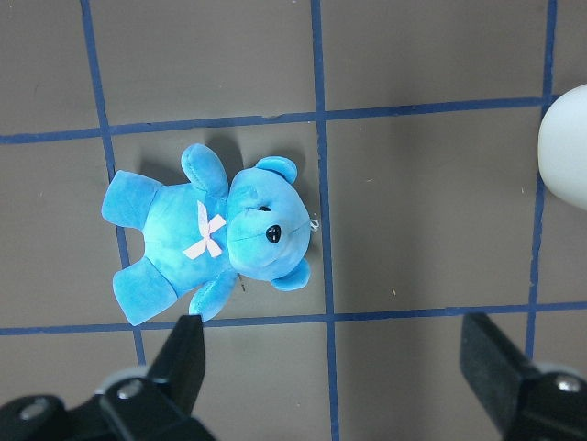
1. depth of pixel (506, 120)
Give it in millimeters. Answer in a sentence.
The depth of pixel (506, 120) is 455 mm.
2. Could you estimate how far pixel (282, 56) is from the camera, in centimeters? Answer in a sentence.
In camera coordinates, pixel (282, 56) has a depth of 45.0 cm.
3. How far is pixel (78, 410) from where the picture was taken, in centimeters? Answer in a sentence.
From the lens, pixel (78, 410) is about 10.3 cm away.
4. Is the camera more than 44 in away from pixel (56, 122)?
no
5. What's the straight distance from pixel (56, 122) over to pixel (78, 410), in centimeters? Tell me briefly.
Straight-line distance, pixel (56, 122) to pixel (78, 410): 45.2 cm.
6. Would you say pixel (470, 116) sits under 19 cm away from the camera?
no
